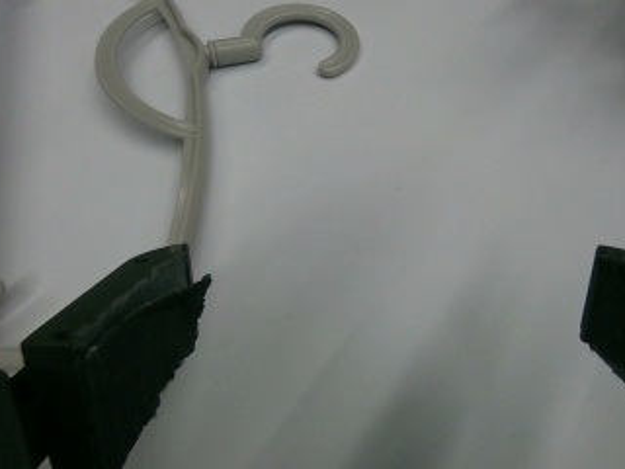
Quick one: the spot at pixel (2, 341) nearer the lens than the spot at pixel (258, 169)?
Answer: yes
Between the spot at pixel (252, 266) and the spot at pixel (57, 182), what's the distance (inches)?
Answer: 4.1 in
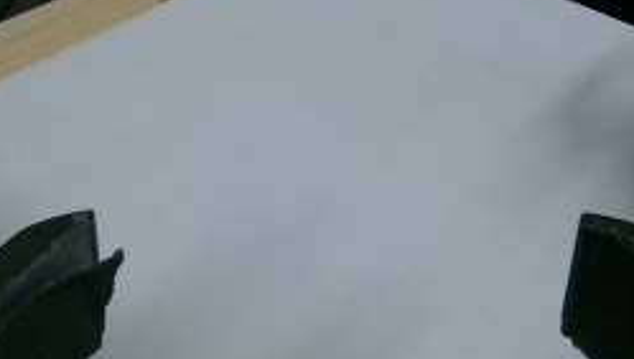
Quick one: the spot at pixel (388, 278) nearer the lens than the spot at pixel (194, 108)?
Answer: yes
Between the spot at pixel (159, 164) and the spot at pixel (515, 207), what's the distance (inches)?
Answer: 9.3 in
